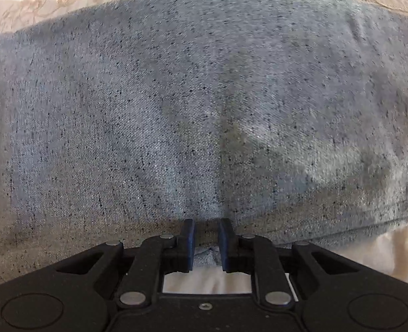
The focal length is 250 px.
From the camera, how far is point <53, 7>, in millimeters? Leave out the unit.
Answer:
192
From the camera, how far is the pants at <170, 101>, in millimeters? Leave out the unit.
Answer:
142
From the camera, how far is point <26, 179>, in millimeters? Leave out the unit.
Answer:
145
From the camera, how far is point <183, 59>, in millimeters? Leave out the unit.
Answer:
142
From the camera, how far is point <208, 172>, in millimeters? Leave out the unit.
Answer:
137
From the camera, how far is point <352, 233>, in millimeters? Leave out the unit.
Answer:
127
